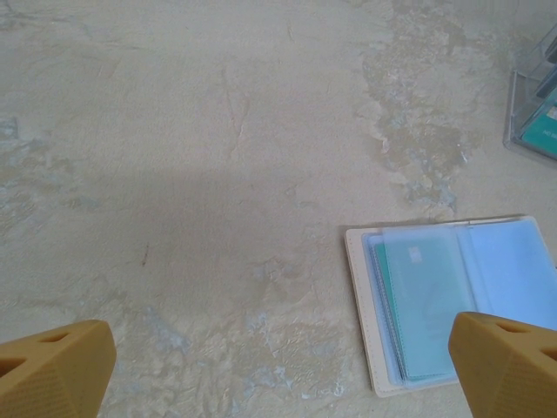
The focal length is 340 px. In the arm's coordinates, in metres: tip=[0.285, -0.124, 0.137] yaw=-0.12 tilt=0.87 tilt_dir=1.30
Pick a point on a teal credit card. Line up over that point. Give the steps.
Teal credit card: pixel (417, 304)
Going straight down, the gripper lands at: (240, 340)
Error right in the picture ~ 0.116 m
Error up in the picture ~ 0.024 m
Picture right, in the arm's axes = (cos(yaw), sin(yaw)) = (cos(-0.12), sin(-0.12)) = (0.993, -0.120)
Picture up, in the arm's axes = (-sin(yaw), cos(yaw)) = (0.120, 0.993)
Move = error right * picture right + error up * picture up = 0.116 * (0.993, -0.120) + 0.024 * (0.120, 0.993) = (0.118, 0.010) m
Target = tip + move = (0.285, -0.124) + (0.118, 0.010) = (0.403, -0.114) m
Distance to move = sqrt(0.118**2 + 0.010**2) = 0.118 m
Already lined up (within 0.02 m)? 0.118 >= 0.02, so no
